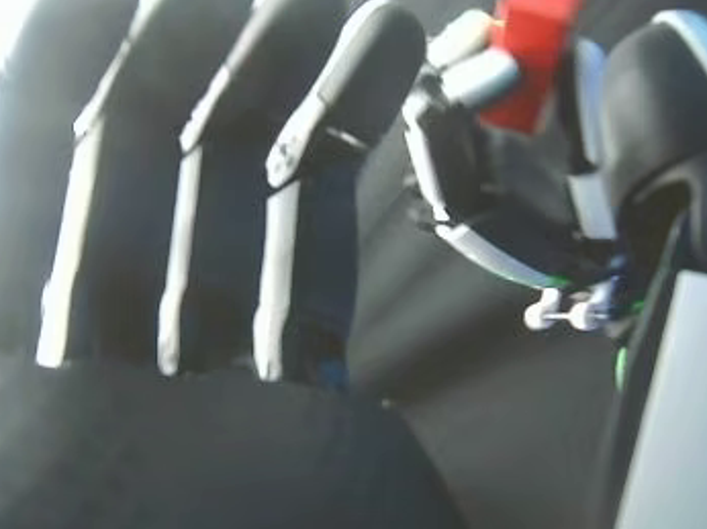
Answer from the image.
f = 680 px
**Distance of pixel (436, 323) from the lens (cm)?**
About 83.3 centimetres.

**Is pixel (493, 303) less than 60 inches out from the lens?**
yes

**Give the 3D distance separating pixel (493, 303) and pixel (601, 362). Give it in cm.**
That's roughly 13.8 centimetres.

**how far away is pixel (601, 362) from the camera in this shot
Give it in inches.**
The depth is 27.9 inches.

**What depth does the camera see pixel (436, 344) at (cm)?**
Around 83.5 centimetres.

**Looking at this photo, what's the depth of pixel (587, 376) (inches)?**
Its depth is about 28.4 inches.

